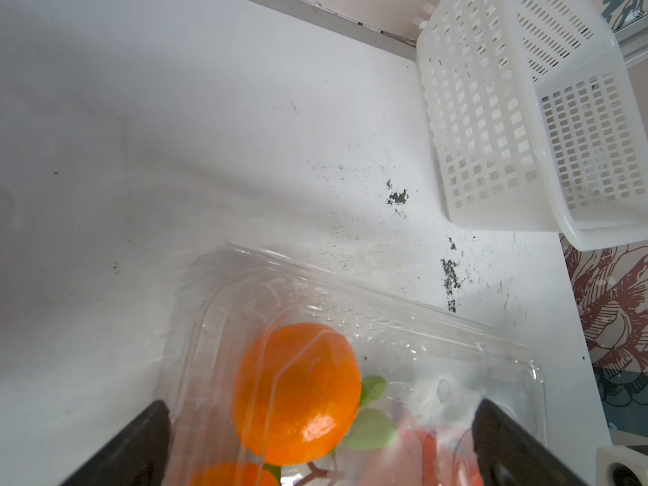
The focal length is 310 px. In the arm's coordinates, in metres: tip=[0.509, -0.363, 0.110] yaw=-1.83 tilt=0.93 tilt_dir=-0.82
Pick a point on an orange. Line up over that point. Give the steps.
Orange: at (307, 417)
Going straight down, the gripper lands at: (221, 379)
Offset right in the image: about 0.019 m
Offset up in the image: about -0.009 m
Image right, in the arm's axes = (cos(yaw), sin(yaw)) = (cos(-1.83), sin(-1.83)) = (-0.256, -0.967)
Image up, in the arm's axes = (-sin(yaw), cos(yaw)) = (0.967, -0.256)
Move = offset right * image right + offset up * image up = 0.019 * (-0.256, -0.967) + (-0.009) * (0.967, -0.256) = (-0.014, -0.016) m
Goal = tip + move = (0.509, -0.363) + (-0.014, -0.016) = (0.495, -0.379) m
Length of the move = sqrt((-0.014)^2 + (-0.016)^2) = 0.021 m
Lined up before moving (within 0.02 m)? 0.021 >= 0.02, so no
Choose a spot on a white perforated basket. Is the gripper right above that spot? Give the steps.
White perforated basket: at (545, 158)
Going straight down, the gripper lands at: (221, 379)
Offset right in the image: about 0.165 m
Offset up in the image: about 0.124 m
Image right, in the arm's axes = (cos(yaw), sin(yaw)) = (cos(-1.83), sin(-1.83)) = (-0.256, -0.967)
Image up, in the arm's axes = (-sin(yaw), cos(yaw)) = (0.967, -0.256)
Move = offset right * image right + offset up * image up = 0.165 * (-0.256, -0.967) + 0.124 * (0.967, -0.256) = (0.078, -0.191) m
Goal = tip + move = (0.509, -0.363) + (0.078, -0.191) = (0.587, -0.554) m
Length of the move = sqrt(0.078^2 + (-0.191)^2) = 0.206 m
Lined up (within 0.02 m)? 0.206 >= 0.02, so no
